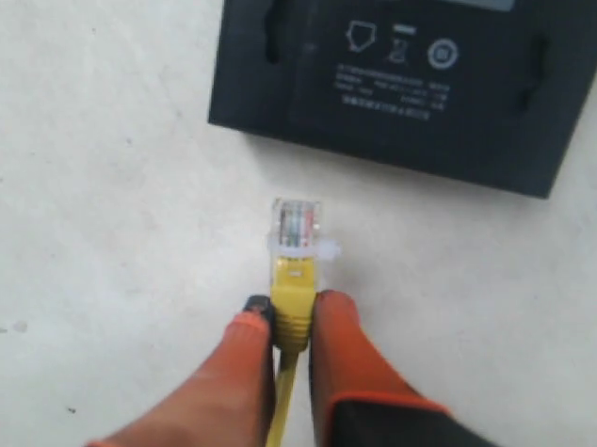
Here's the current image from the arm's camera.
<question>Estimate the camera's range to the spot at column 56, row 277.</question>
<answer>Approximately 163 mm.</answer>
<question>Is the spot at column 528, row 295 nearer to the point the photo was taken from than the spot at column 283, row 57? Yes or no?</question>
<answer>no</answer>
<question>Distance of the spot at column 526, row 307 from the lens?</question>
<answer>The spot at column 526, row 307 sits about 140 mm away.</answer>
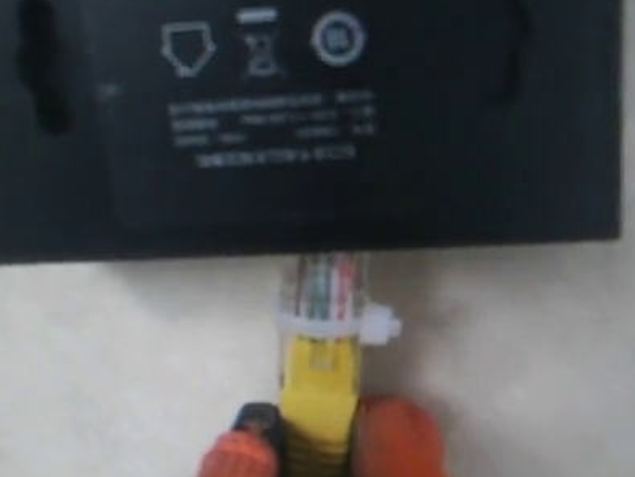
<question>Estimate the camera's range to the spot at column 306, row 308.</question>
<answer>Approximately 110 mm.</answer>
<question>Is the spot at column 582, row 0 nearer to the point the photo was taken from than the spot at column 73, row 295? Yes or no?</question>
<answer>yes</answer>
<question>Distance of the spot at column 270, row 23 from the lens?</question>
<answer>The spot at column 270, row 23 sits about 94 mm away.</answer>
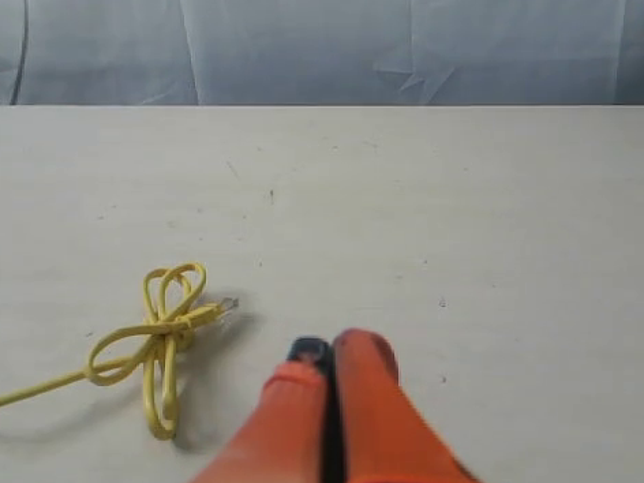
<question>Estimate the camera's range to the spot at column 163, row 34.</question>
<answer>Approximately 739 mm.</answer>
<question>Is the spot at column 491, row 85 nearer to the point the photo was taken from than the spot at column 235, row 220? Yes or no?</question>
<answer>no</answer>
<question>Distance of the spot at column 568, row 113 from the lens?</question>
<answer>The spot at column 568, row 113 sits about 654 mm away.</answer>
